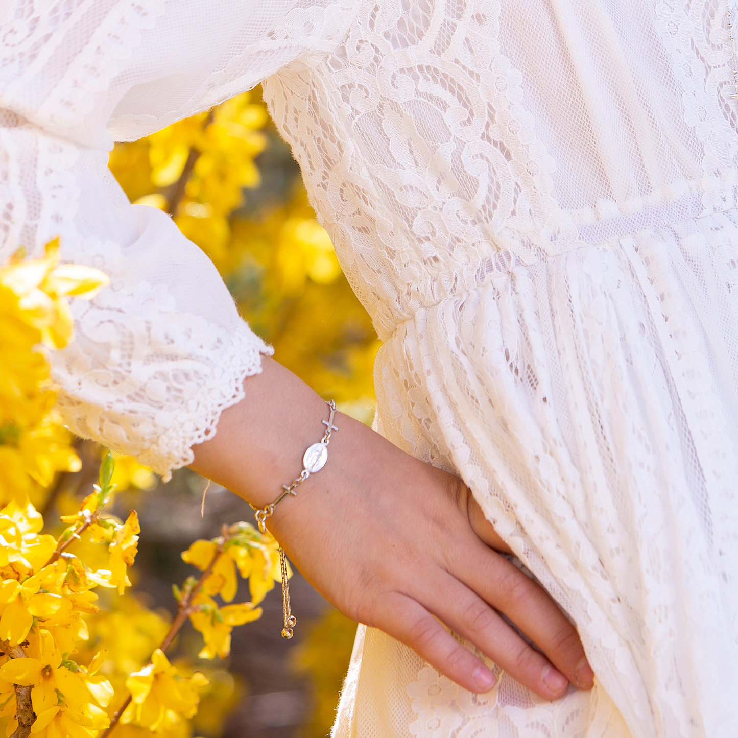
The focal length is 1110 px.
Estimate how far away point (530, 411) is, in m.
0.366
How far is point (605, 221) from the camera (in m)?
0.377
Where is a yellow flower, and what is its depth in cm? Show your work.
Position in the image: (161, 693)
Opposite edges: (121, 717), (200, 673)
Span in pixels = √((200 − 121)² + (717 − 673)²) = 90 px
Actual span ≈ 3.8 cm
Depth = focal length × actual span / span in pixels = 1110 × 3.8 / 90 = 46.9 cm
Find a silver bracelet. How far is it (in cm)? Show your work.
Position in the image: (264, 513)
Opposite edges: (282, 637), (331, 400)
Span in pixels = √((331 − 282)² + (637 − 400)²) = 242 px
Actual span ≈ 8.3 cm
Depth = focal length × actual span / span in pixels = 1110 × 8.3 / 242 = 38.1 cm
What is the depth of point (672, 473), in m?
0.349
